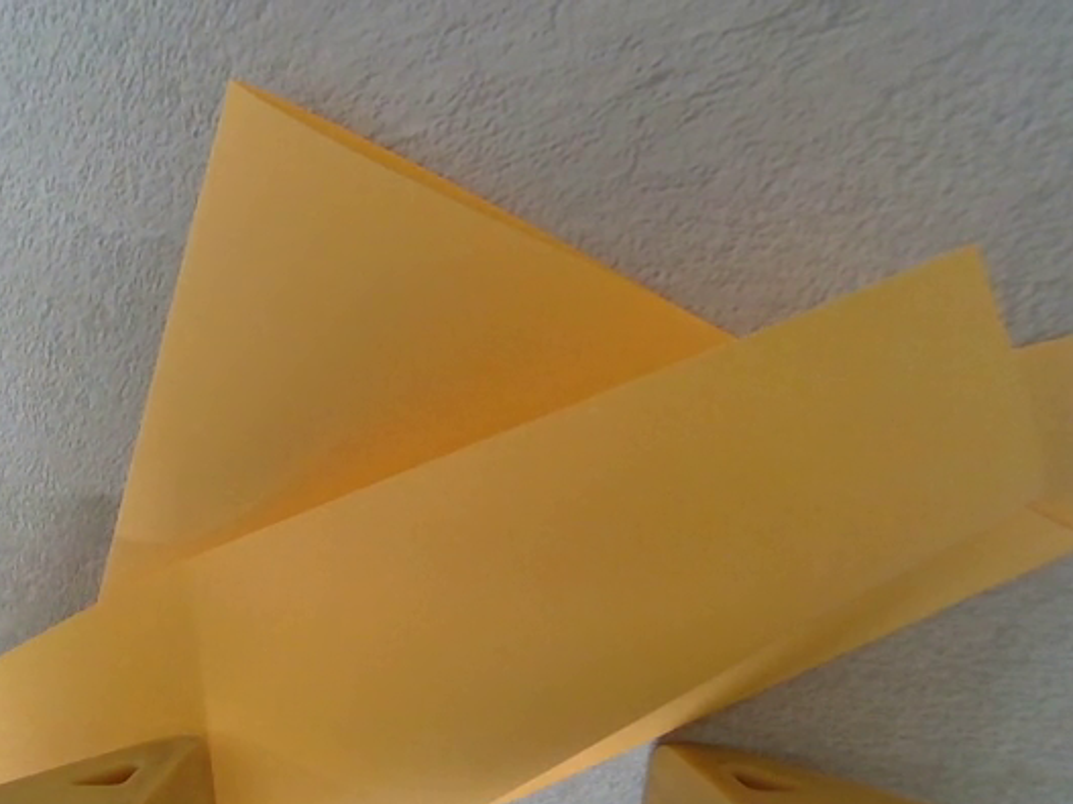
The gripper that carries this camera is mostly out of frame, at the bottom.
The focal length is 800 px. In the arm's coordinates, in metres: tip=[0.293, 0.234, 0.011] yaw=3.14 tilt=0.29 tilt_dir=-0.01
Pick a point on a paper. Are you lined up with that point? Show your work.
Paper: pixel (475, 518)
Where the gripper would land: (438, 772)
Gap right in the image: about 0.004 m
Gap up in the image: about 0.036 m
Image right, in the arm's axes = (cos(yaw), sin(yaw)) = (cos(3.14), sin(3.14)) = (-1.000, 0.002)
Image up, in the arm's axes = (-sin(yaw), cos(yaw)) = (-0.002, -1.000)
Move = gap right * image right + gap up * image up = 0.004 * (-1.000, 0.002) + 0.036 * (-0.002, -1.000) = (-0.004, -0.036) m
Goal = tip + move = (0.293, 0.234) + (-0.004, -0.036) = (0.289, 0.198) m
Length of the move = sqrt((-0.004)^2 + (-0.036)^2) = 0.036 m
Lined up (within 0.02 m)? 0.036 >= 0.02, so no
